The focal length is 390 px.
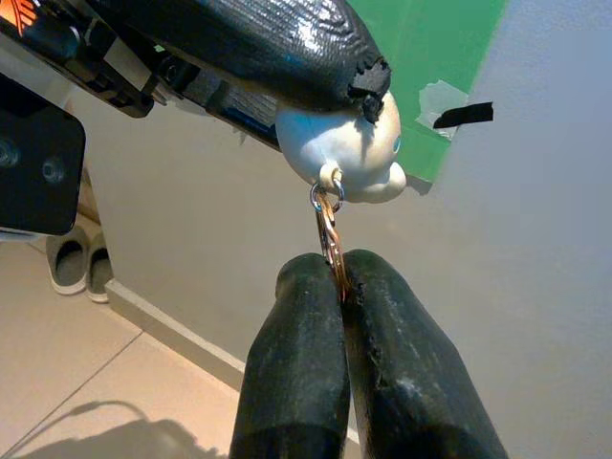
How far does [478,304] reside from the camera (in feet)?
1.545

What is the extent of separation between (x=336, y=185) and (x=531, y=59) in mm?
329

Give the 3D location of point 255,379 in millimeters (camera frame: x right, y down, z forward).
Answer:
(-7, 24, 61)

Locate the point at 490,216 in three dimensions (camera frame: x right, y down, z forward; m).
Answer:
(0.198, -0.010, 0.412)

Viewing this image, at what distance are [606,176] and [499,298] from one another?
0.175 metres

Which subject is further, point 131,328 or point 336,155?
point 131,328

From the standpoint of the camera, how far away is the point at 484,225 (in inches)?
16.54

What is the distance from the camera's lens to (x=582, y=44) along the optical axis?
1.012 ft

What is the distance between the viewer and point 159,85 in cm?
12.8

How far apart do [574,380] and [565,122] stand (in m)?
0.311

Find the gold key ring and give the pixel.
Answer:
(330, 235)

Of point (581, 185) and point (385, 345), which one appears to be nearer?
point (385, 345)

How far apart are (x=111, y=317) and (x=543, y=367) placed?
3.126 feet

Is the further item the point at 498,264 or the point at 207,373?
the point at 207,373

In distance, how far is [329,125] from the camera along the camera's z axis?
0.088 metres

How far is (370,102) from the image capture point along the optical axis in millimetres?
84

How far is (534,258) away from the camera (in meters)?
0.412

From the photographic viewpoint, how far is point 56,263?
108.0 cm
